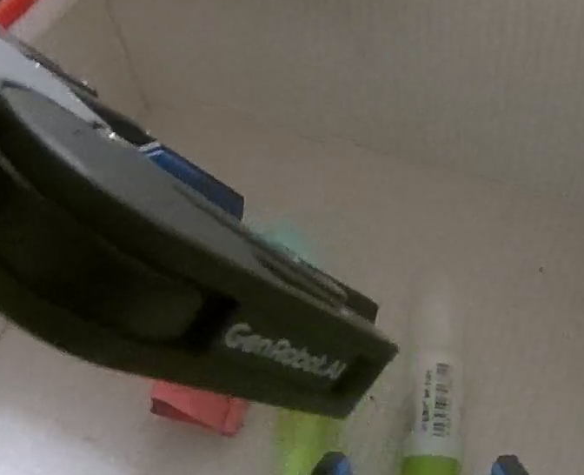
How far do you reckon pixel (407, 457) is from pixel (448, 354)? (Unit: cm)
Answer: 4 cm
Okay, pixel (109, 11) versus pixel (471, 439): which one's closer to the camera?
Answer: Pixel (471, 439)
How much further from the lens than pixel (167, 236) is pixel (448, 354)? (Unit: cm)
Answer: 12 cm
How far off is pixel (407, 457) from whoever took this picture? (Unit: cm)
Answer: 19 cm
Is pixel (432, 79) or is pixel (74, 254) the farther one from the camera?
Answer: Pixel (432, 79)
